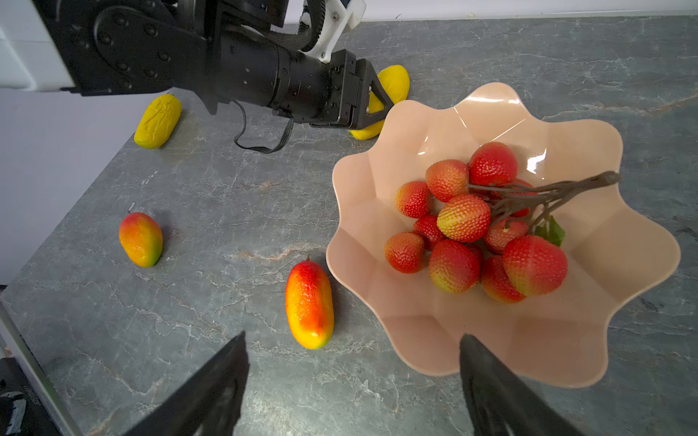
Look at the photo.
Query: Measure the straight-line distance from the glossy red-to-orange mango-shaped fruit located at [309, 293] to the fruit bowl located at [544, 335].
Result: about 19 cm
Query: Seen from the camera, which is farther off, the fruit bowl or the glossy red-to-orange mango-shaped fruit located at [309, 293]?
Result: the glossy red-to-orange mango-shaped fruit
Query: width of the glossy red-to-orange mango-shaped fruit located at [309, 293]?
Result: about 5 cm
